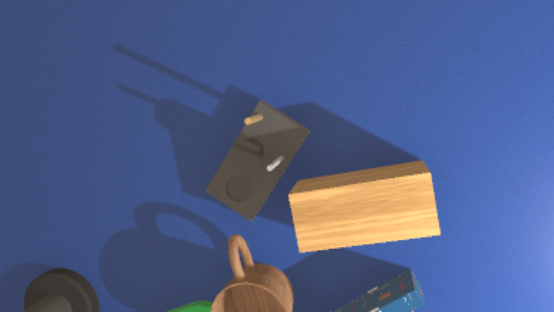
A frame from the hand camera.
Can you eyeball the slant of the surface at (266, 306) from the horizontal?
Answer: 0°.
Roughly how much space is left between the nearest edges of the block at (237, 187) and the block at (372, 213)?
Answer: 1.7 centimetres.
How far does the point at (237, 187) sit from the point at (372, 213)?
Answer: 14.8 centimetres.
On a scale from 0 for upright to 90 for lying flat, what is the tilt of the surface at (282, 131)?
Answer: 90°.
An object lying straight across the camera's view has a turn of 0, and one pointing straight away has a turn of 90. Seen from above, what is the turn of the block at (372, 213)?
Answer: 11°.
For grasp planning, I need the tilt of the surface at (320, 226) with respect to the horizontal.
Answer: 0°.
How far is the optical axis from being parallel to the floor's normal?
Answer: 12°.
